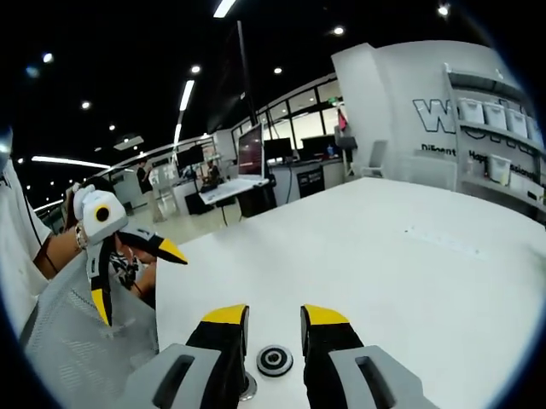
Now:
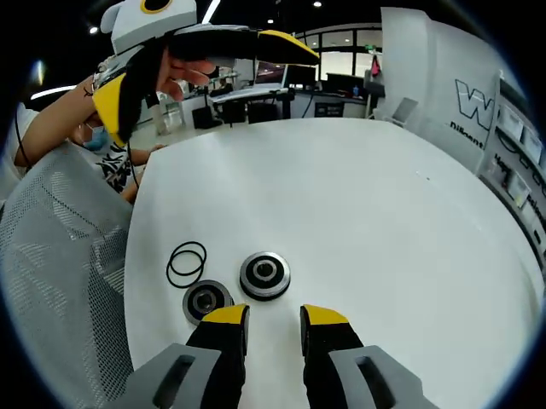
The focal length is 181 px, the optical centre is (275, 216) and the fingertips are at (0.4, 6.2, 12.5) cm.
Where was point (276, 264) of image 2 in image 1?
[281, 353]
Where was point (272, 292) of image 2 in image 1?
[280, 370]
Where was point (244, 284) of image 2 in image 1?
[260, 368]
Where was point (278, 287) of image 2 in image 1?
[284, 367]
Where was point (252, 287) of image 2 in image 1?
[266, 369]
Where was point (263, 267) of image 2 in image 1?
[272, 357]
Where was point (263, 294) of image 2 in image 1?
[274, 373]
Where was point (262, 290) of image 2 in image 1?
[273, 370]
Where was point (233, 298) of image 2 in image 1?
[253, 378]
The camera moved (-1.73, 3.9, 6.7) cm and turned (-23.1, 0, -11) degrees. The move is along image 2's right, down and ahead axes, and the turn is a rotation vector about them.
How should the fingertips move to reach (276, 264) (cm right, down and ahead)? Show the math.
Same point in image 1: (281, 353)
Lens distortion: too large to triangulate
Depth by eye ≈ 14.9 cm
Right of the camera = (x - centre x) × depth / focal length = (276 - 275) × 14.9 / 181 = 0.1 cm
Down from the camera = (y - centre y) × depth / focal length = (264 - 216) × 14.9 / 181 = 4.0 cm
From the fingertips = (right, down, depth) - fingertips = (0.1, 4.0, 14.9) - (0.4, 6.2, 12.5) = (-0.3, -2.2, 2.4) cm
Would closing now pinch that exact spot? no
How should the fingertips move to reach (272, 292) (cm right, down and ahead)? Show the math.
Same point in image 1: (280, 370)
Lens distortion: too large to triangulate
Depth by eye ≈ 13.2 cm
Right of the camera ≈ -0.3 cm
Down from the camera ≈ 5.9 cm
From the fingertips = (right, down, depth) - fingertips = (-0.3, 5.9, 13.2) - (0.4, 6.2, 12.5) = (-0.7, -0.3, 0.7) cm
Would closing now pinch that exact spot? maybe
